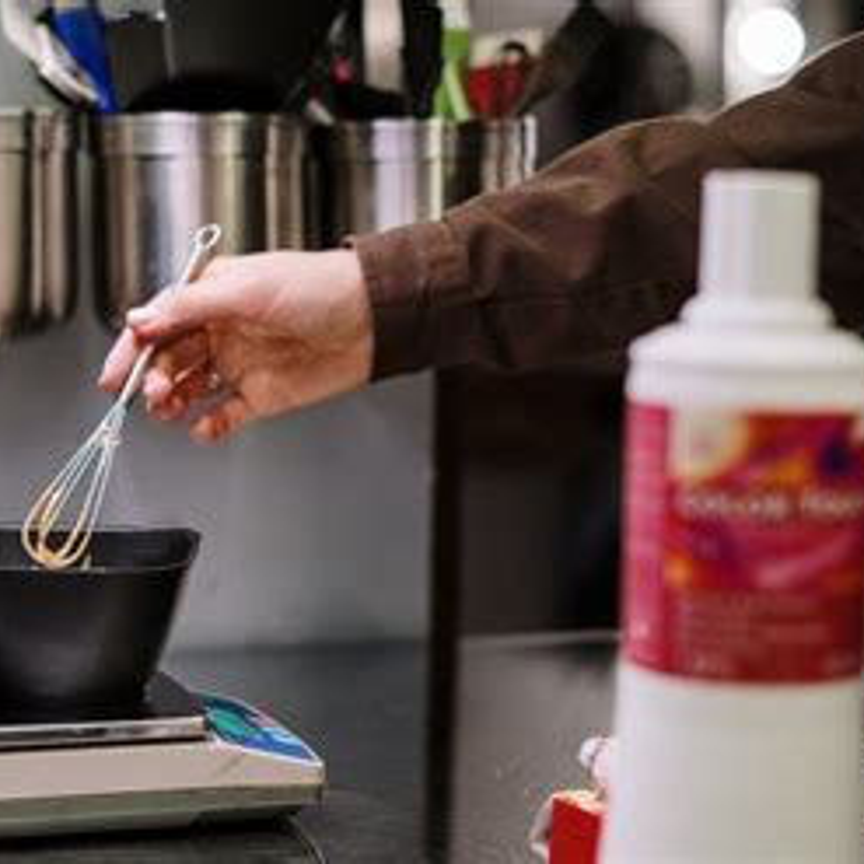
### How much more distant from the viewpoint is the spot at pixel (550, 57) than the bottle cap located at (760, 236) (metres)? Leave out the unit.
0.81

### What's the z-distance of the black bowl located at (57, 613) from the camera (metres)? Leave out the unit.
1.62

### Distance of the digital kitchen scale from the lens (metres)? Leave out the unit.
1.63

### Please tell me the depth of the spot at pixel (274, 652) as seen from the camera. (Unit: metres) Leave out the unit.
2.13

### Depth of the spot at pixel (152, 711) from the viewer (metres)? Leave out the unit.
1.66

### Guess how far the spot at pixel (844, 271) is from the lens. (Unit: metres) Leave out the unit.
1.72

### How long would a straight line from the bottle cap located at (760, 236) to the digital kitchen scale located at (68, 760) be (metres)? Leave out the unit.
0.53

